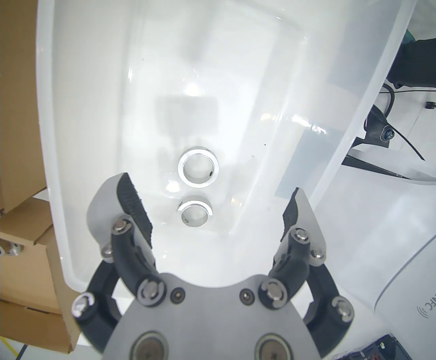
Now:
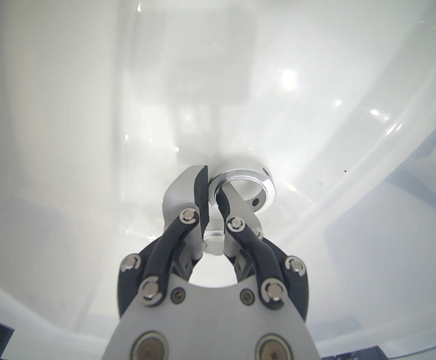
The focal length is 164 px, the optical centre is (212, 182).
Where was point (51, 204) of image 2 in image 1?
[67, 202]
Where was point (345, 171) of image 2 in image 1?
[265, 144]
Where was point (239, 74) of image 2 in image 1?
[184, 97]
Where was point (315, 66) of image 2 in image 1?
[222, 87]
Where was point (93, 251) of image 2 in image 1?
[97, 248]
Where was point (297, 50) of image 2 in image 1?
[210, 81]
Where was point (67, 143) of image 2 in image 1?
[87, 149]
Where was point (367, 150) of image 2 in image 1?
[272, 128]
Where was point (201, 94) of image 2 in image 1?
[166, 110]
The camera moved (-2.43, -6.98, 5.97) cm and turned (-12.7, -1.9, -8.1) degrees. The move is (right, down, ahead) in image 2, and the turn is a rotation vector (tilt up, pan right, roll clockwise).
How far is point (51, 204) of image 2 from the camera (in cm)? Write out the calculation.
In image 1: (67, 202)
Lens distortion: too large to triangulate
Depth ≈ 15.4 cm
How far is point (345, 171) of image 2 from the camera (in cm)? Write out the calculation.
In image 1: (265, 144)
Lens distortion: too large to triangulate
Depth ≈ 12.5 cm
